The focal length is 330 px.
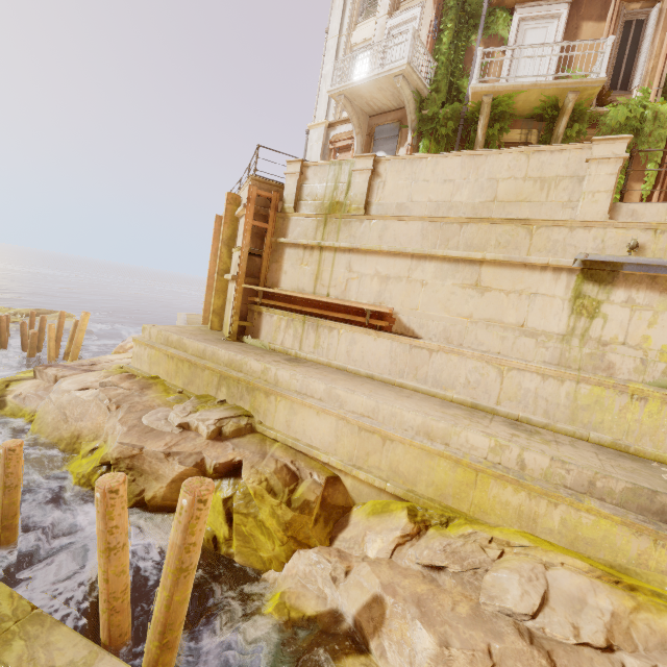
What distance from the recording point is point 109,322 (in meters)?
30.7

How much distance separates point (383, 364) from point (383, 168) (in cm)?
511

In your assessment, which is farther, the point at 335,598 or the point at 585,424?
the point at 585,424

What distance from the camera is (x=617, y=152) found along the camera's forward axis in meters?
6.28

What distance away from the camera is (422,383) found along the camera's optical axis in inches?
311

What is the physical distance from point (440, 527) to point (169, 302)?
61.9m

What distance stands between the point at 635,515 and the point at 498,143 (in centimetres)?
1195

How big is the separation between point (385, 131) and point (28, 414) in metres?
15.5

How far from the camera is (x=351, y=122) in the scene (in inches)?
540

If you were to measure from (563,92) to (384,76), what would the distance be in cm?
561

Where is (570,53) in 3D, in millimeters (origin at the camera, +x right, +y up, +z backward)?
(6809, 8037, -9578)

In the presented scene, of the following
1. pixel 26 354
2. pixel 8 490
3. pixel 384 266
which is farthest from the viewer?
pixel 26 354

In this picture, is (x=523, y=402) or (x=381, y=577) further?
(x=523, y=402)

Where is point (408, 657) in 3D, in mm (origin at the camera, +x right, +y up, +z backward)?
(915, -3972, -4094)

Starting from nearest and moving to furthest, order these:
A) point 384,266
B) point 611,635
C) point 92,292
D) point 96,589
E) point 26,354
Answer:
point 611,635
point 96,589
point 384,266
point 26,354
point 92,292

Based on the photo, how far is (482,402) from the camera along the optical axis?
7.13 metres

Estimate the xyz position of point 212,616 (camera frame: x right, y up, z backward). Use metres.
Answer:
(-2.00, -4.67, -5.50)

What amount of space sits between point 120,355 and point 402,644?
13401mm

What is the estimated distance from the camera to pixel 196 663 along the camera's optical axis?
482 centimetres

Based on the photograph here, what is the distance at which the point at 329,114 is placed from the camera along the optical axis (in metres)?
15.6

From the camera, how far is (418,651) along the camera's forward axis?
406 centimetres

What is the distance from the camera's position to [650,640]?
12.6ft

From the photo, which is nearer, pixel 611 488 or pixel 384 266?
pixel 611 488
